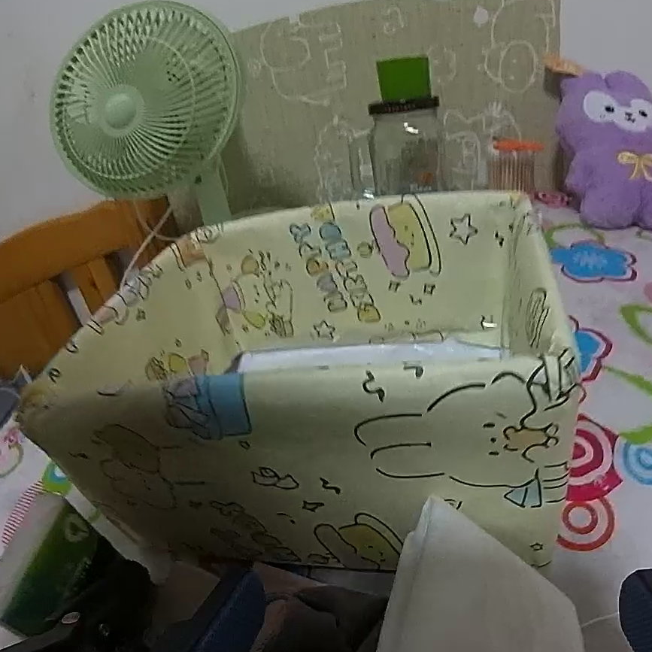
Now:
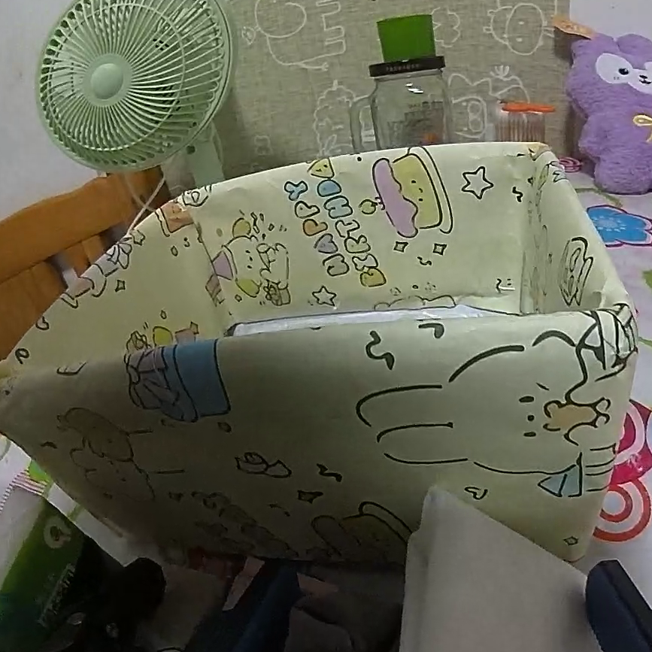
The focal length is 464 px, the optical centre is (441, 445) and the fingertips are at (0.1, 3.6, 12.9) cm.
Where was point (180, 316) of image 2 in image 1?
[192, 345]
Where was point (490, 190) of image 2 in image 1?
[475, 236]
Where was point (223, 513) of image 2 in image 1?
[237, 520]
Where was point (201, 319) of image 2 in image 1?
[211, 348]
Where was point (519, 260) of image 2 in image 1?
[500, 300]
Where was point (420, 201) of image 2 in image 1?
[412, 246]
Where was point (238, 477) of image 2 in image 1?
[253, 488]
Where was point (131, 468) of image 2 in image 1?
[158, 478]
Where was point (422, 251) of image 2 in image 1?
[413, 291]
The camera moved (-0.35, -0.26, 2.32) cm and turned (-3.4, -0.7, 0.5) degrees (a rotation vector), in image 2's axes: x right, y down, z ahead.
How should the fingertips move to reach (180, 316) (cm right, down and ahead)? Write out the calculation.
In image 1: (192, 345)
Lens distortion: too large to triangulate
Depth by eye ≈ 20.1 cm
Right of the camera ≈ -13.2 cm
Down from the camera ≈ -6.5 cm
From the fingertips = (right, down, depth) - fingertips = (-13.2, -6.5, 20.1) - (0.1, 3.6, 12.9) = (-13.3, -10.1, 7.2) cm
Between the fingers? no
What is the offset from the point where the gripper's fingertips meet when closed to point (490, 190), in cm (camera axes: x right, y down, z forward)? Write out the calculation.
In image 1: (475, 236)
Lens distortion: too large to triangulate
Depth by eye ≈ 18.6 cm
Right of the camera ≈ 2.2 cm
Down from the camera ≈ -11.5 cm
From the fingertips = (right, down, depth) - fingertips = (2.2, -11.5, 18.6) - (0.1, 3.6, 12.9) = (2.1, -15.1, 5.7) cm
Between the fingers? no
